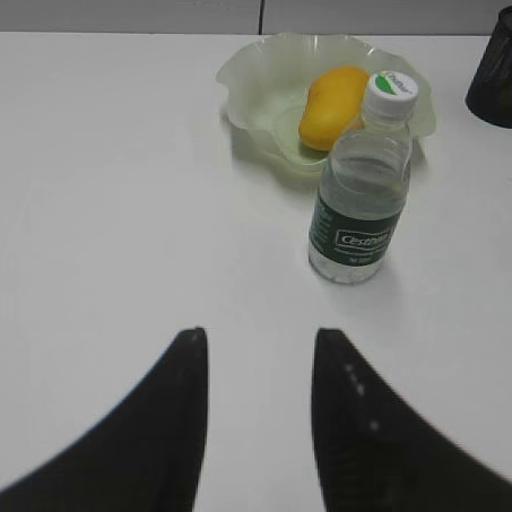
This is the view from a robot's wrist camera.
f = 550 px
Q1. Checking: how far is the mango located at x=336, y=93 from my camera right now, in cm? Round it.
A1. Somewhere near 54 centimeters.

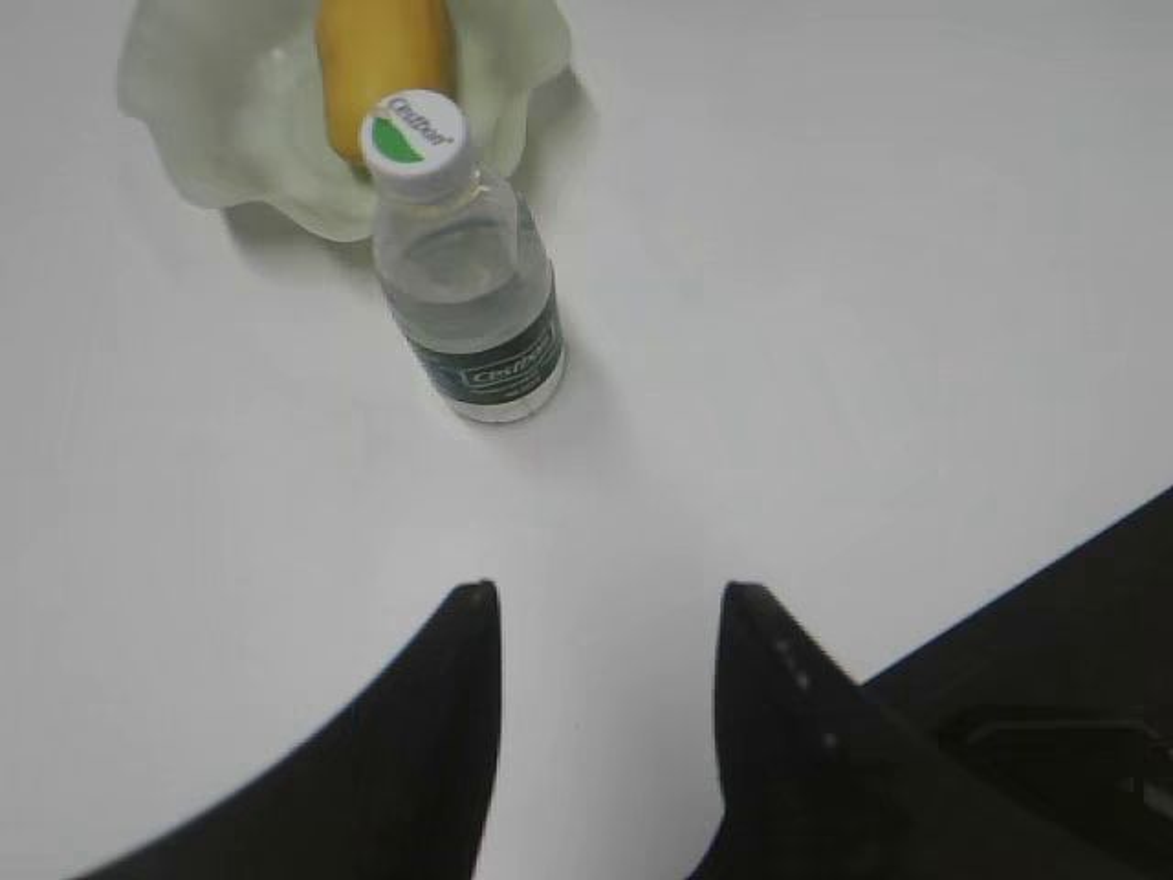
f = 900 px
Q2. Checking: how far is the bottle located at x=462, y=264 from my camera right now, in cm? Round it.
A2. Somewhere near 30 centimeters.

